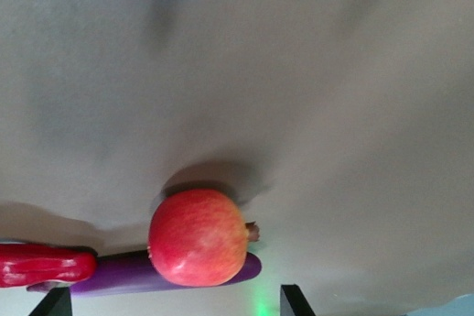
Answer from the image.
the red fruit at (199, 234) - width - 7.3 centimeters
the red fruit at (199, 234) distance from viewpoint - 24.9 centimeters
